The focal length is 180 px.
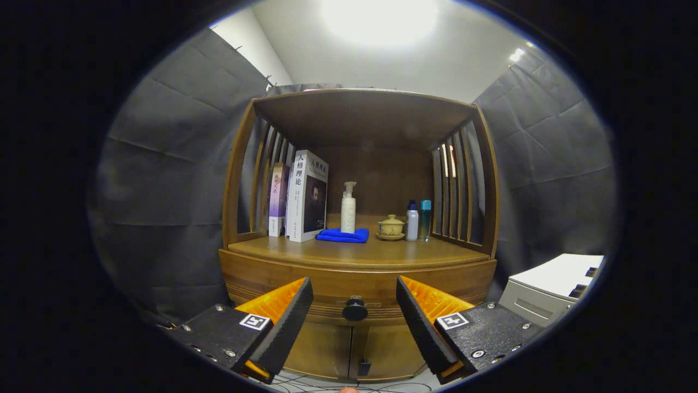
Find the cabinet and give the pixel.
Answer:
(328, 349)

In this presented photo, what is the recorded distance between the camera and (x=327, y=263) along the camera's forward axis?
0.907ft

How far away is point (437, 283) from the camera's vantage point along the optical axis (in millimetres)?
250

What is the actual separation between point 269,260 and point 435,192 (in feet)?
1.846

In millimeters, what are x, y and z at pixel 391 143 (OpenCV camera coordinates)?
(134, -243, 590)

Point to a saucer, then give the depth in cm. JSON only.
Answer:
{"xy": [390, 237], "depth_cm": 49.0}

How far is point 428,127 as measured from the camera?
1.412 ft

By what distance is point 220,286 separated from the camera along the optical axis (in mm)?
694

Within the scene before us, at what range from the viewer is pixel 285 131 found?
50.2 centimetres

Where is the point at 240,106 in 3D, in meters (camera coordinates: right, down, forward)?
(-0.814, -0.796, 0.894)

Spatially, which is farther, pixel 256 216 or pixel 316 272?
pixel 256 216

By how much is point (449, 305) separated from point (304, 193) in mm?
418

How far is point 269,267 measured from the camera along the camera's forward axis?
260 mm

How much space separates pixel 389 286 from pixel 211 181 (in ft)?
3.371

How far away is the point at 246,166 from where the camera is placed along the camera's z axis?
0.956 meters

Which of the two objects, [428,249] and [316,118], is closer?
[428,249]

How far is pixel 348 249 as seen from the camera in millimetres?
379

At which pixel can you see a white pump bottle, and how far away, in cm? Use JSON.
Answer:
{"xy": [349, 208], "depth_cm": 52.8}

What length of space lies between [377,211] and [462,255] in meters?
0.370

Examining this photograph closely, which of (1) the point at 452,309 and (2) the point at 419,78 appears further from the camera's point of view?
(2) the point at 419,78

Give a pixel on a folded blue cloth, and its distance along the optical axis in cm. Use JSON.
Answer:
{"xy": [342, 235], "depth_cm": 47.5}
